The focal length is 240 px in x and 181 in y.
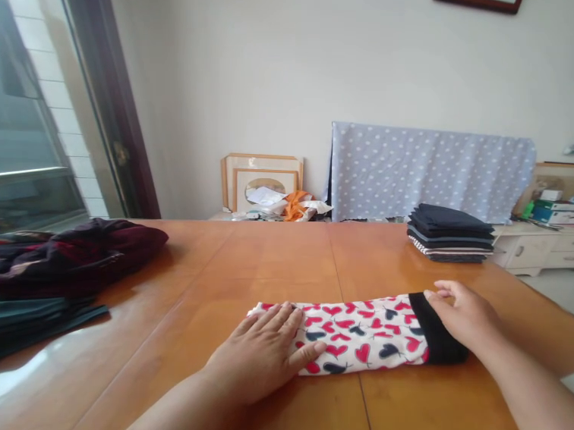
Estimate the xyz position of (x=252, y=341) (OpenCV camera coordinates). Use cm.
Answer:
(-3.9, 21.3, 34.1)

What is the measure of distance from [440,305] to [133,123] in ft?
5.22

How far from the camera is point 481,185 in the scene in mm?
1332

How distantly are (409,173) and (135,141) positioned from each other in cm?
145.5

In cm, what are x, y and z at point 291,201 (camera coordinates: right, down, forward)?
(3.8, -10.7, 144.8)

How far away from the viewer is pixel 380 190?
4.485ft

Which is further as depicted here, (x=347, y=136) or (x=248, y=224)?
(x=347, y=136)

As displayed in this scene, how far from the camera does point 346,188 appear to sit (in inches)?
54.02

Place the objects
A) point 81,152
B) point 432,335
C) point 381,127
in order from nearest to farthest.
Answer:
point 432,335 < point 381,127 < point 81,152

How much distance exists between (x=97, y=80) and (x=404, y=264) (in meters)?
1.52

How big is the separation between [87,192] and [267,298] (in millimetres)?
1563

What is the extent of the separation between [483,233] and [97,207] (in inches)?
74.33

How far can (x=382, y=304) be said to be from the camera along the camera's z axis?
40.9cm

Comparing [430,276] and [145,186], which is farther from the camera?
[145,186]

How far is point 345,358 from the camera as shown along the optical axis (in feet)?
1.06

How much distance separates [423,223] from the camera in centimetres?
58.7

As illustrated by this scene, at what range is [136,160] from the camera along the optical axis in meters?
1.44

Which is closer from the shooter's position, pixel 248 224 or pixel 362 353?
pixel 362 353

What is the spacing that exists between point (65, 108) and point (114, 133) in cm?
26.4

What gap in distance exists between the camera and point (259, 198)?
5.247 feet

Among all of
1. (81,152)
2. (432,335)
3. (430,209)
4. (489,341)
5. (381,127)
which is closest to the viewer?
(489,341)

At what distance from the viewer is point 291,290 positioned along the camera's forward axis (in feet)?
1.69

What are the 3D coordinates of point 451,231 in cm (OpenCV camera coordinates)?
(41.6, 5.8, 54.3)
